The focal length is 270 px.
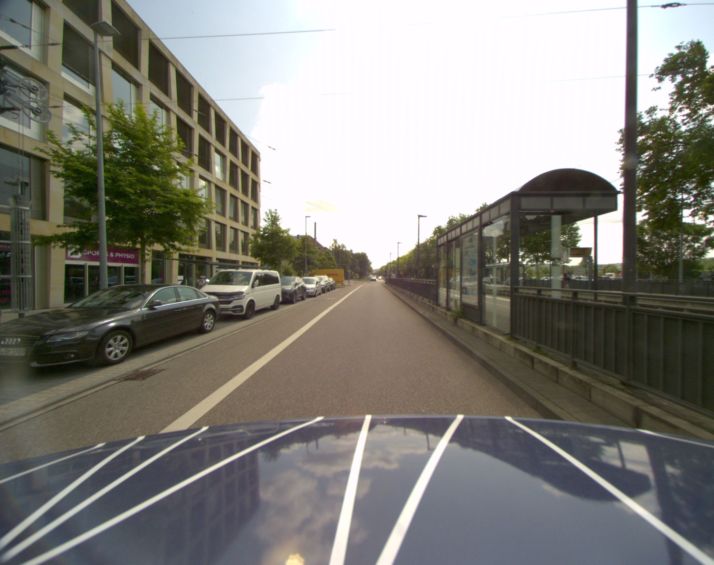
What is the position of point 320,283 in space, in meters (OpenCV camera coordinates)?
(-3.05, 0.12, 22.92)

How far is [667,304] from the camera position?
1149 centimetres

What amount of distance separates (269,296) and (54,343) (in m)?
7.95

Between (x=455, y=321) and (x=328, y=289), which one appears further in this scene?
(x=328, y=289)

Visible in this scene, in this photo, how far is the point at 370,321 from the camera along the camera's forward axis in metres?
9.93

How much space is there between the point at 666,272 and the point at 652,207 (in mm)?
24374

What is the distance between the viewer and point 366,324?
9.34m

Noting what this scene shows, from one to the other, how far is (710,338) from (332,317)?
1003 cm

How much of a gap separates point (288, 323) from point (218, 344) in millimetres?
3060

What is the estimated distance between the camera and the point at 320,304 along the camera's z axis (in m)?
17.4

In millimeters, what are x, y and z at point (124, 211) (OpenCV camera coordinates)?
(-8023, -2438, 9754)

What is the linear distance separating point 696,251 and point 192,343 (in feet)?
173

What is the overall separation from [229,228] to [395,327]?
89.9 ft

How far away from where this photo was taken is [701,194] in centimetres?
1814

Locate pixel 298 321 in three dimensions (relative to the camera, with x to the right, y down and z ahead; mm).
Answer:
(-2293, 1526, 10897)

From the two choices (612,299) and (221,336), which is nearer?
(221,336)

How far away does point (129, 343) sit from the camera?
555 centimetres

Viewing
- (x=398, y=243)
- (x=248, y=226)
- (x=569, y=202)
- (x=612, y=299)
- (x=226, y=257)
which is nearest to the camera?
(x=569, y=202)

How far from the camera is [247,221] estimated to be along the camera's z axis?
116 ft

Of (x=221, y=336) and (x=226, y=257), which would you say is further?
(x=226, y=257)

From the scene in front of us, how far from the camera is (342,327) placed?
30.1 ft

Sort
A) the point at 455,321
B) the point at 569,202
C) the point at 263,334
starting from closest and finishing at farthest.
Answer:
the point at 569,202, the point at 455,321, the point at 263,334

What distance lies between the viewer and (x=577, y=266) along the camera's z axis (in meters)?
34.1
